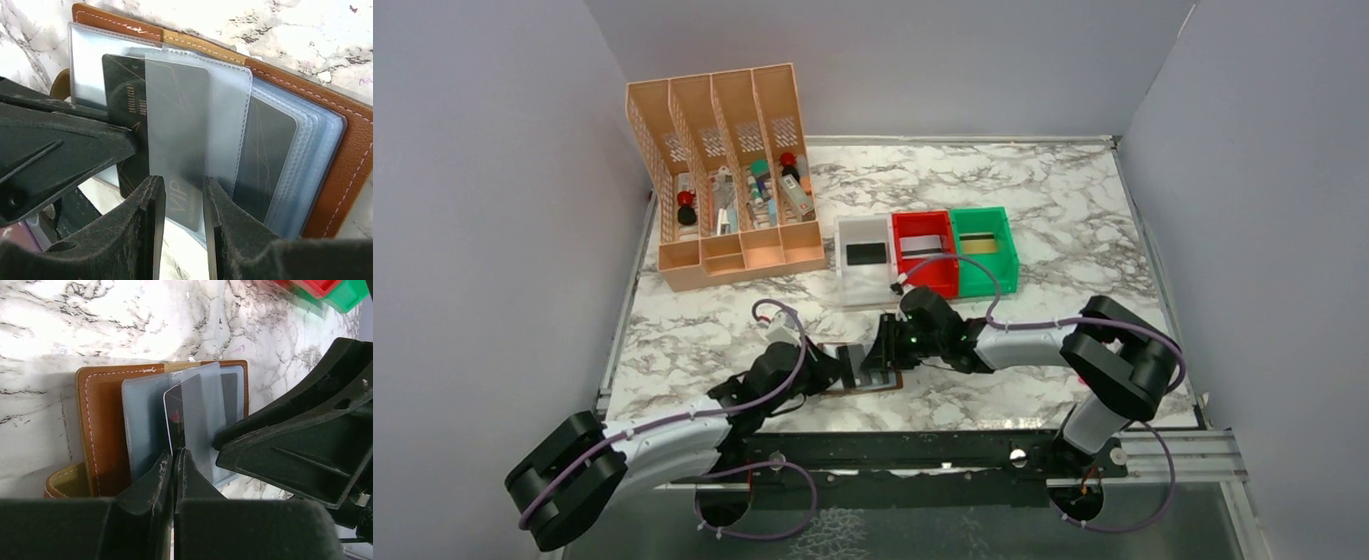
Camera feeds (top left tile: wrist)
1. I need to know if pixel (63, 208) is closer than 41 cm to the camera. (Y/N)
Y
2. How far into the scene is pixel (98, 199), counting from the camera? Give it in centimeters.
Measured from the camera, pixel (98, 199) is 26.5 cm away.
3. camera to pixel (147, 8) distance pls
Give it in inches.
The distance from the camera to pixel (147, 8) is 6.3 in.
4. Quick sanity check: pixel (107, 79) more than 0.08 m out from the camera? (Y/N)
Y
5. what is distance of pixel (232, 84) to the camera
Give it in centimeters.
The depth of pixel (232, 84) is 12.9 cm.
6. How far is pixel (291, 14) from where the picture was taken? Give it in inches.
The z-distance from the camera to pixel (291, 14) is 4.4 in.
